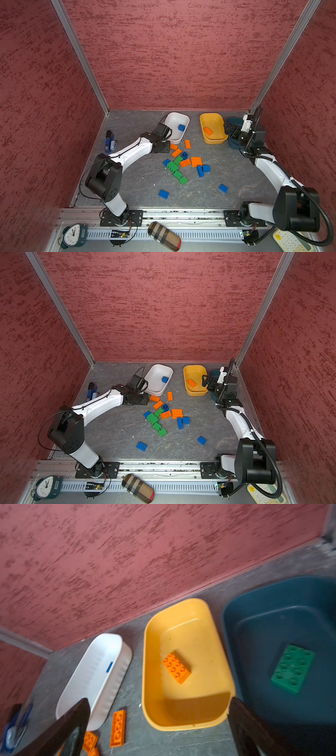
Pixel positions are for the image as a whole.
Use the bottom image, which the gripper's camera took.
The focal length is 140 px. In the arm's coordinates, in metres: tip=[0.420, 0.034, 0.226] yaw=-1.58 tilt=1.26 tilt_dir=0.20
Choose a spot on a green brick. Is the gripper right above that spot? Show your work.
Green brick: at (293, 669)
Going straight down, the gripper lands at: (226, 739)
Gap right in the image ≈ 0.123 m
Gap up in the image ≈ 0.069 m
Image right, in the arm's axes = (cos(yaw), sin(yaw)) = (cos(-1.58), sin(-1.58)) = (-0.009, -1.000)
Image up, in the arm's axes = (-sin(yaw), cos(yaw)) = (1.000, -0.009)
Move = gap right × image right + gap up × image up = 0.123 × (-0.009, -1.000) + 0.069 × (1.000, -0.009) = (0.068, -0.124) m
New position = tip + move = (0.420, 0.034) + (0.068, -0.124) = (0.488, -0.090) m
Distance to move = √(0.068² + (-0.124)²) = 0.141 m
Lined up (within 0.02 m)? 0.141 ≥ 0.02, so no
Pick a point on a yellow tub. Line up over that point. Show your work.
Yellow tub: at (197, 707)
Going straight down, the gripper lands at: (226, 739)
Gap right in the image ≈ -0.035 m
Gap up in the image ≈ 0.047 m
Image right, in the arm's axes = (cos(yaw), sin(yaw)) = (cos(-1.58), sin(-1.58)) = (-0.009, -1.000)
Image up, in the arm's axes = (-sin(yaw), cos(yaw)) = (1.000, -0.009)
Move = gap right × image right + gap up × image up = -0.035 × (-0.009, -1.000) + 0.047 × (1.000, -0.009) = (0.047, 0.035) m
New position = tip + move = (0.420, 0.034) + (0.047, 0.035) = (0.467, 0.069) m
Distance to move = √(0.047² + 0.035²) = 0.059 m
Lined up before moving (within 0.02 m)? 0.059 ≥ 0.02, so no
